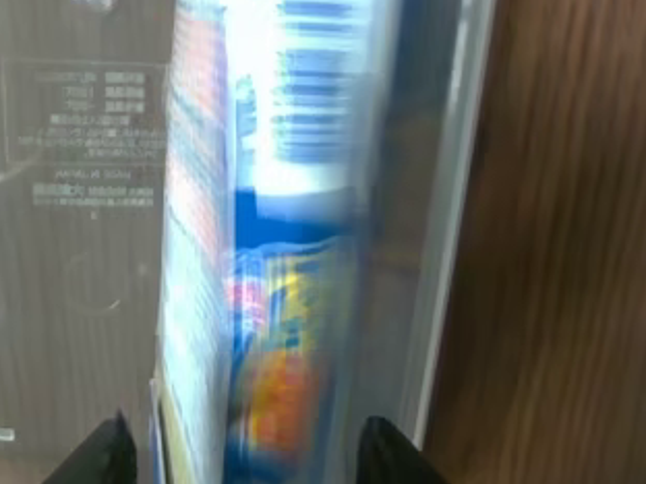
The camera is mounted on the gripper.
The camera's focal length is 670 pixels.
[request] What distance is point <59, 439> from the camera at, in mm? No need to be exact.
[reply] Roughly 219 mm.
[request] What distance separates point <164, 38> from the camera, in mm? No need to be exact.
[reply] Roughly 184 mm.
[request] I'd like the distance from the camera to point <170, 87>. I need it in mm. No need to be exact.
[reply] Roughly 189 mm.
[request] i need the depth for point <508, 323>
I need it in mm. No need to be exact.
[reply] Roughly 243 mm.
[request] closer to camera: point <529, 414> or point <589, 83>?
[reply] Point <589, 83>.
